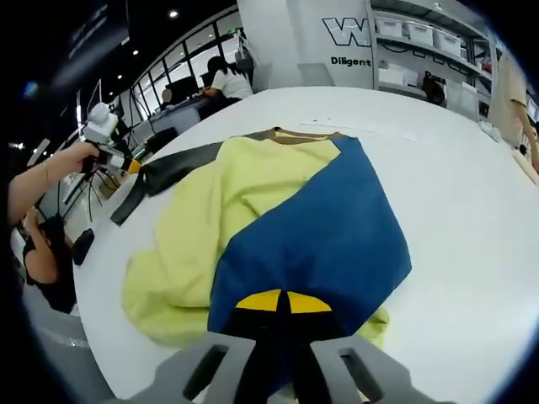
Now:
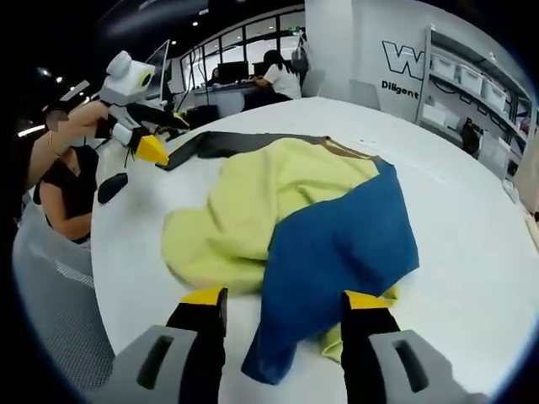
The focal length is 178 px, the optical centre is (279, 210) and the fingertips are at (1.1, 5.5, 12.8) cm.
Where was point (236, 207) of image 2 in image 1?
[179, 243]
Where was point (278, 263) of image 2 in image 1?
[222, 305]
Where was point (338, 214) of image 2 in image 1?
[290, 220]
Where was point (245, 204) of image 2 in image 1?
[188, 237]
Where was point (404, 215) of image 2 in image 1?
[381, 198]
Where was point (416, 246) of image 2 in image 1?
[404, 239]
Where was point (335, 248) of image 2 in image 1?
[289, 271]
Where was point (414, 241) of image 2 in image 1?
[401, 230]
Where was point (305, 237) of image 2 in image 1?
[249, 267]
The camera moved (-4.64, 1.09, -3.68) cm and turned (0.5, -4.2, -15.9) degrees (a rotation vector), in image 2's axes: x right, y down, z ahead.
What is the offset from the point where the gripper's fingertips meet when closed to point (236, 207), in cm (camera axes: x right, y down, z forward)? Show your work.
Same point in image 1: (179, 243)
Lens distortion: too large to triangulate
Depth ≈ 20.7 cm
Right of the camera ≈ -5.2 cm
Down from the camera ≈ -0.4 cm
From the fingertips = (right, down, depth) - fingertips = (-5.2, -0.4, 20.7) - (1.1, 5.5, 12.8) = (-6.3, -5.9, 7.9) cm
Between the fingers? no
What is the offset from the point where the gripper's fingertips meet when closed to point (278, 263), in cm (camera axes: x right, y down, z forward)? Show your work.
Same point in image 1: (222, 305)
Lens distortion: too large to triangulate
Depth ≈ 14.2 cm
Right of the camera = (x - centre x) * depth / focal length = (278 - 279) * 14.2 / 178 = -0.1 cm
Down from the camera = (y - centre y) * depth / focal length = (263 - 210) * 14.2 / 178 = 4.2 cm
From the fingertips = (right, down, depth) - fingertips = (-0.1, 4.2, 14.2) - (1.1, 5.5, 12.8) = (-1.2, -1.3, 1.4) cm
Between the fingers? maybe
